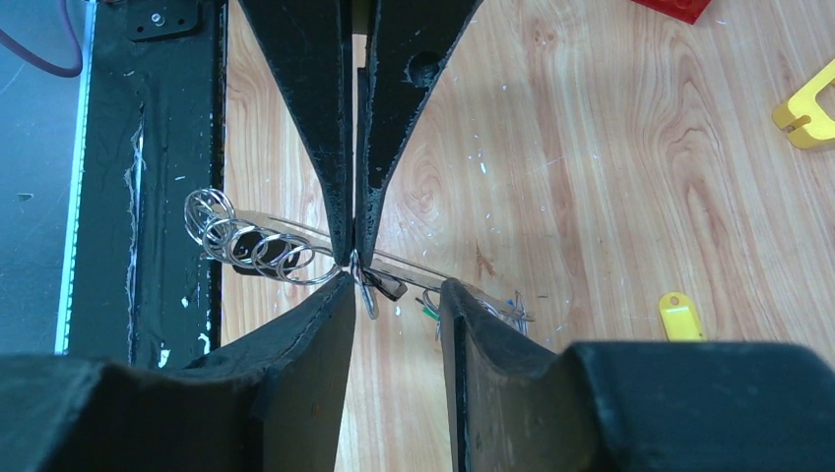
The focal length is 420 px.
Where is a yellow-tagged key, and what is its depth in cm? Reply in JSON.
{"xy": [679, 315], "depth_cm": 28.1}
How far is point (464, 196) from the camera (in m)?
0.32
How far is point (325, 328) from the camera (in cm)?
10.5
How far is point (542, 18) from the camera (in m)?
0.35
